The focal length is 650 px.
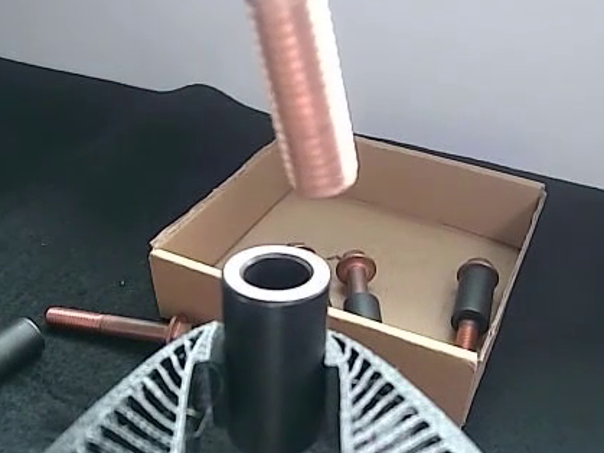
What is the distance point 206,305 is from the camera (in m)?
0.296

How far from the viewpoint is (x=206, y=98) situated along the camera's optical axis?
1.746 ft

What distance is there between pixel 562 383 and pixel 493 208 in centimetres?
11.2

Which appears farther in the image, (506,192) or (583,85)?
(583,85)

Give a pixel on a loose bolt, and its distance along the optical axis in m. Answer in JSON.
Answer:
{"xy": [108, 323], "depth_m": 0.307}

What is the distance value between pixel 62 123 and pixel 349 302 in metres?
0.296

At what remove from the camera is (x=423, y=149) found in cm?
47.9

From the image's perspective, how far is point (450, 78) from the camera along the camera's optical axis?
0.448m

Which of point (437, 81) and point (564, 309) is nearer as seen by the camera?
point (564, 309)

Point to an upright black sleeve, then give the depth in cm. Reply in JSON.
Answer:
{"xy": [274, 371], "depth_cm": 10.5}

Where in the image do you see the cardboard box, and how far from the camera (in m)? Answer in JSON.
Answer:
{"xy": [512, 211], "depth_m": 0.366}

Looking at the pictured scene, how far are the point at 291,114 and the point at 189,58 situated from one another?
0.472 metres

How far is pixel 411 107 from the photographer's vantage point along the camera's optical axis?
470 mm

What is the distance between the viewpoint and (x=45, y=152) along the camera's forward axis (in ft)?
1.494

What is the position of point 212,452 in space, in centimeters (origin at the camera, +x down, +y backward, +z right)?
(9.1, -25.9, -3.6)

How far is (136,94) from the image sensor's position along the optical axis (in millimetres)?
540

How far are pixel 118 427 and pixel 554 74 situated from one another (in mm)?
395

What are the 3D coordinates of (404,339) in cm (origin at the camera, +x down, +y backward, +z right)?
(4.4, -25.2, 4.0)

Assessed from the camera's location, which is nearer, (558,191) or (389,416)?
(389,416)

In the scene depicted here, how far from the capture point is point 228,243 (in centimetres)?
36.0
